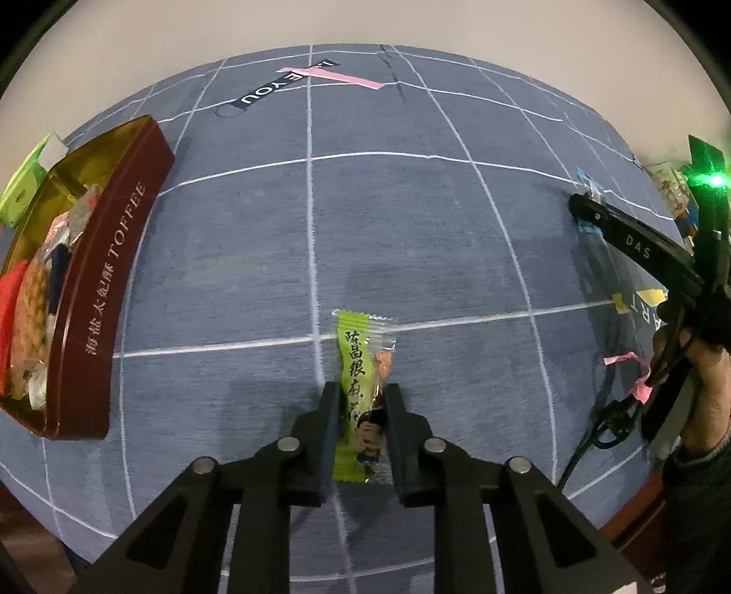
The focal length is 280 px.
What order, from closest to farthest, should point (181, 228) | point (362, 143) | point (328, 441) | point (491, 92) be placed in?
point (328, 441) < point (181, 228) < point (362, 143) < point (491, 92)

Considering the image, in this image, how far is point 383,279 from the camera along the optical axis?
147 millimetres

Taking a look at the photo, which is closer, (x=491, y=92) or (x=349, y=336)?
(x=349, y=336)

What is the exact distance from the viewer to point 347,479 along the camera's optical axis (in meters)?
0.104

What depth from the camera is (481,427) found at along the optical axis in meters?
0.125

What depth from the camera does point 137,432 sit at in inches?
4.36

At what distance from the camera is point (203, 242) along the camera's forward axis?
0.149 meters

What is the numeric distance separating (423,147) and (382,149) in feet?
0.110

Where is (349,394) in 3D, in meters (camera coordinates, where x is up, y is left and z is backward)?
(-0.033, 0.005, -0.114)

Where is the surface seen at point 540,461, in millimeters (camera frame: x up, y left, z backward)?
(-83, -101, -119)

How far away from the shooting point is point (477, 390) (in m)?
0.131

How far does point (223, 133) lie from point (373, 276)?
0.188 metres

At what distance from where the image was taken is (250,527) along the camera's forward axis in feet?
0.145

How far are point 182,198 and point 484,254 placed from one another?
208mm

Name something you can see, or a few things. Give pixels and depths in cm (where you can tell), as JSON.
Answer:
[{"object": "toffee tin", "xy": [105, 292]}, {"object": "worktop", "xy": [411, 228], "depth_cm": 15.8}, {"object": "long green snack packet", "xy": [363, 389], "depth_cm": 11.4}]

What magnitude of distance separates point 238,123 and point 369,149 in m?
0.123

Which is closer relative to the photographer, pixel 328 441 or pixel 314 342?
pixel 328 441

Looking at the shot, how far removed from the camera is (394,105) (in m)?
0.203
